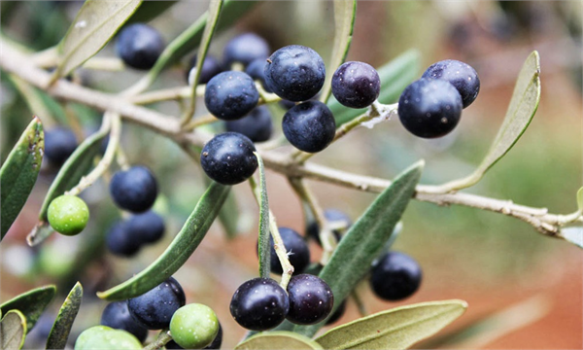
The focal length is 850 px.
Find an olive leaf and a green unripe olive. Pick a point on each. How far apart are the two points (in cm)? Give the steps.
Olive leaf: pixel (365, 240), depth ≈ 20.8 cm
Green unripe olive: pixel (68, 215), depth ≈ 19.3 cm
Gap across the image ≈ 6.9 cm
Depth gap = 20.8 - 19.3 = 1.5 cm
Total distance = √(gap across the image² + depth gap²) = √(6.9² + 1.5²) = 7.1 cm
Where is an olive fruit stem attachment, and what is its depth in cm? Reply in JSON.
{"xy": [275, 238], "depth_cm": 18.1}
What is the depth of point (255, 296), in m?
0.17
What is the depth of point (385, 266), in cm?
23.0
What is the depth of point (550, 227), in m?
0.20
